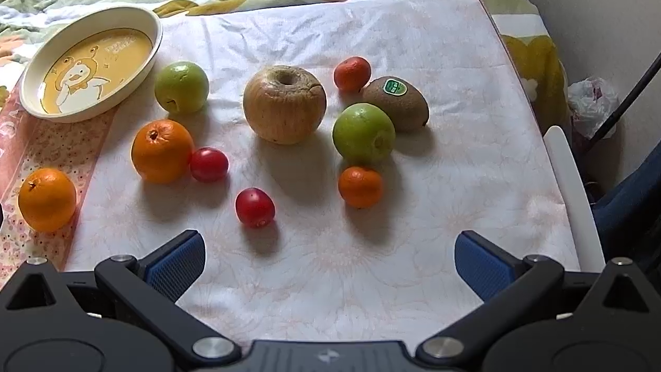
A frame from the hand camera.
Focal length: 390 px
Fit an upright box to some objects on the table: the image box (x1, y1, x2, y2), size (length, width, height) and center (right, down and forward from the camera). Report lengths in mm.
- orange fruit: [18, 167, 77, 232], [60, 44, 48], [-254, 25, 291] mm
- red tomato: [235, 188, 276, 228], [29, 27, 21], [-59, 21, 311] mm
- orange fruit: [338, 166, 383, 208], [34, 26, 27], [24, 5, 318] mm
- orange fruit: [131, 119, 194, 184], [53, 45, 42], [-146, -24, 324] mm
- large brown apple: [243, 65, 327, 145], [67, 58, 60], [-39, -65, 339] mm
- green fruit: [332, 103, 395, 164], [48, 41, 44], [27, -38, 333] mm
- red tomato: [190, 147, 229, 183], [32, 24, 23], [-104, -14, 330] mm
- green fruit: [154, 61, 209, 114], [54, 36, 49], [-145, -88, 358] mm
- orange fruit: [333, 57, 371, 93], [33, 26, 30], [22, -107, 382] mm

